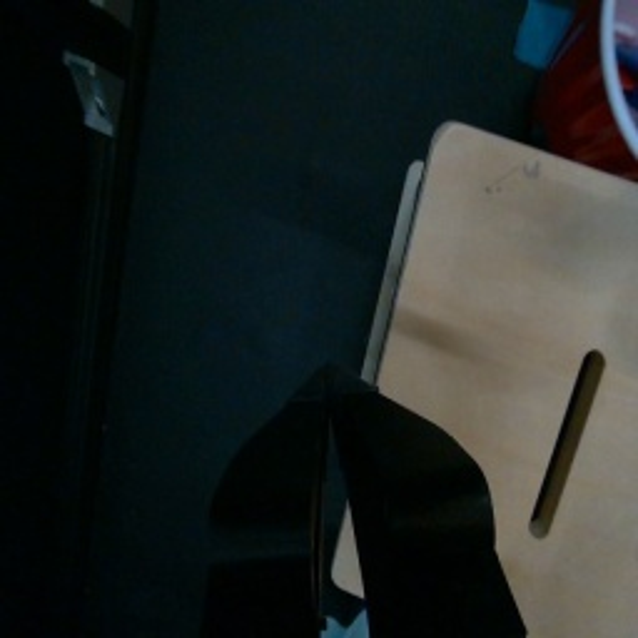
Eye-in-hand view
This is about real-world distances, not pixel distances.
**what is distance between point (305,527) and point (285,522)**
Looks like 4 mm.

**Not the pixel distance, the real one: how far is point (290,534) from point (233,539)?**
It's about 10 mm.

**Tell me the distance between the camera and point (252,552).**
Point (252,552) sits about 70 mm away.

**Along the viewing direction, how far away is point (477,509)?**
Point (477,509) sits about 71 mm away.

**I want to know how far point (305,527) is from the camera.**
That's 70 mm.

